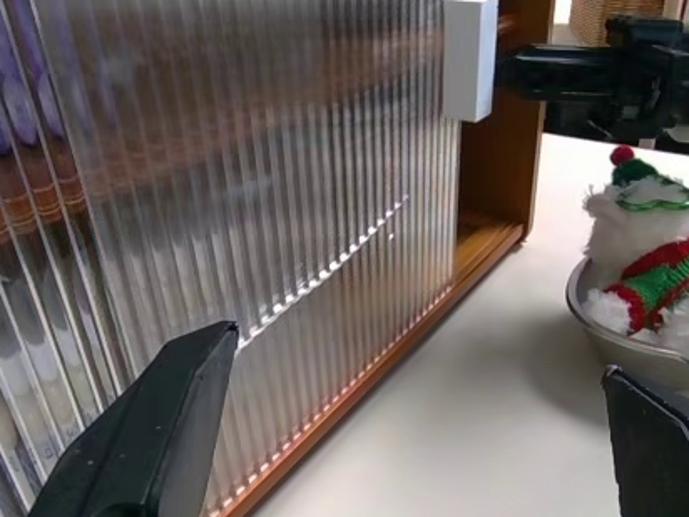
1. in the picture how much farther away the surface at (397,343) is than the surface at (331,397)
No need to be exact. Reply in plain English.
The gap is 5 centimeters.
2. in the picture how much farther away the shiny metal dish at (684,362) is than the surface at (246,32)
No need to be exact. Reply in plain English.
The gap is 9 centimeters.
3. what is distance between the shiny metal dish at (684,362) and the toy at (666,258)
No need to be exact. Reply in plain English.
Best guess: 6 centimeters.
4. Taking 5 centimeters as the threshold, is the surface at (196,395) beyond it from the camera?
yes
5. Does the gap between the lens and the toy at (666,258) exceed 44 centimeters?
no
